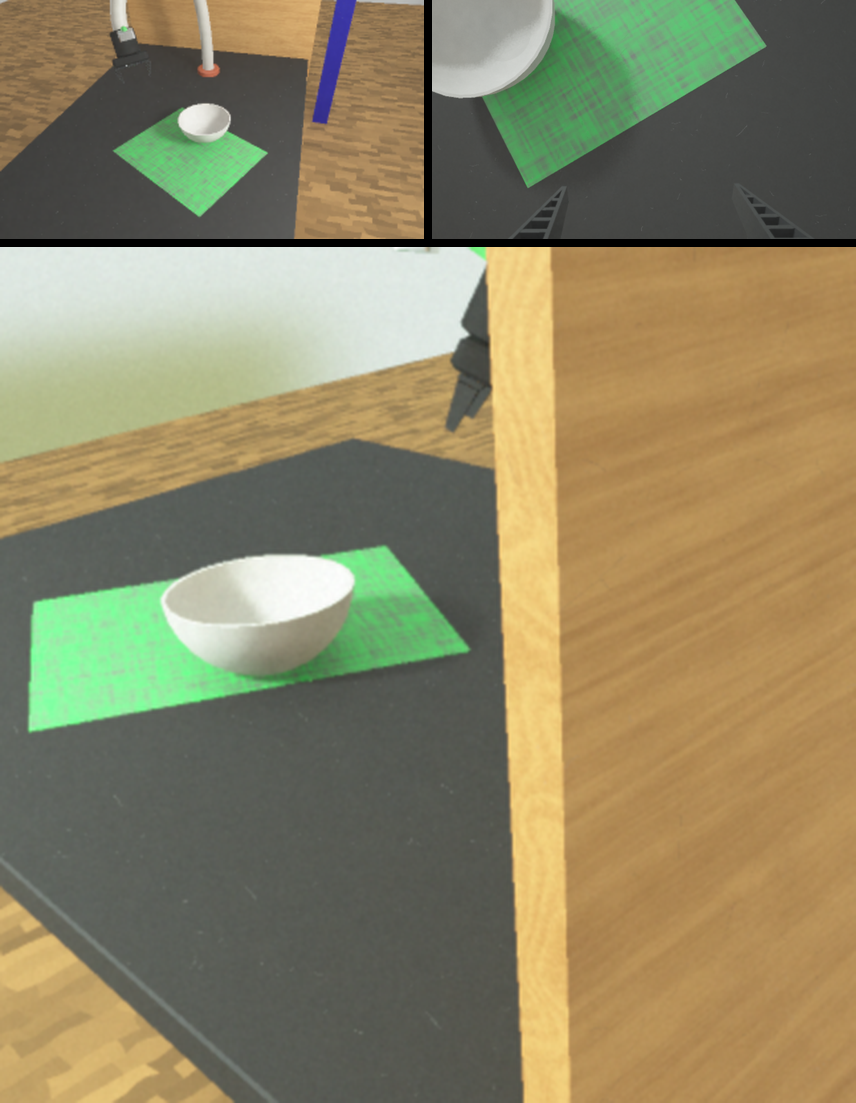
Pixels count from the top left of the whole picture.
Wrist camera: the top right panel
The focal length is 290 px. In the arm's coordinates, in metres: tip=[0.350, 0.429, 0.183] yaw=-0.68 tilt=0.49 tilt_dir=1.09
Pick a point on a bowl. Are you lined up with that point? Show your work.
Bowl: at (474, 15)
Spot straight below the gripper: (655, 159)
Gap right in the image ~ -0.207 m
Gap up in the image ~ 0.168 m
Image right, in the arm's axes = (cos(yaw), sin(yaw)) = (cos(-0.68), sin(-0.68)) = (0.778, -0.629)
Image up, in the arm's axes = (-sin(yaw), cos(yaw)) = (0.629, 0.778)
Move = gap right * image right + gap up * image up = -0.207 * (0.778, -0.629) + 0.168 * (0.629, 0.778) = (-0.055, 0.261) m
Target = tip + move = (0.350, 0.429) + (-0.055, 0.261) = (0.295, 0.690) m
Length of the move = sqrt((-0.055)**2 + 0.261**2) = 0.267 m
Lined up (within 0.02 m)? 0.267 >= 0.02, so no
